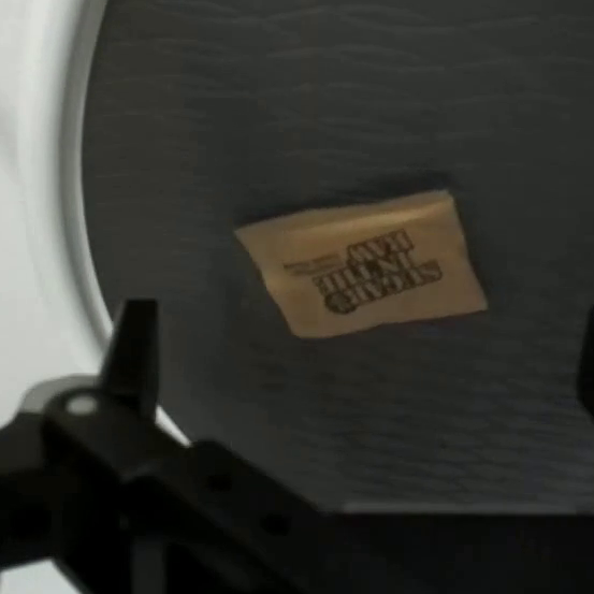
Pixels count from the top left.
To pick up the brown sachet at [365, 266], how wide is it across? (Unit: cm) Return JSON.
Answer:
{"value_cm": 6.1}
